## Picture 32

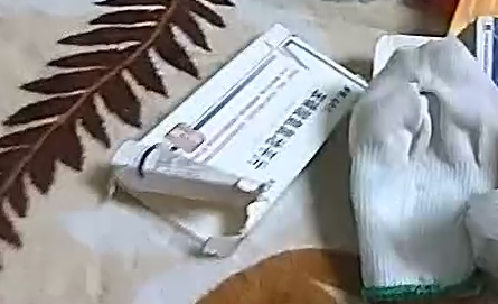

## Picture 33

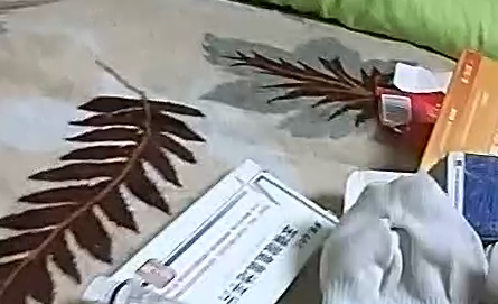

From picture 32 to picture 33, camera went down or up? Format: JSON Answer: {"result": "up"}
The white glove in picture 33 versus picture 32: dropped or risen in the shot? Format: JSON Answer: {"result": "dropped"}
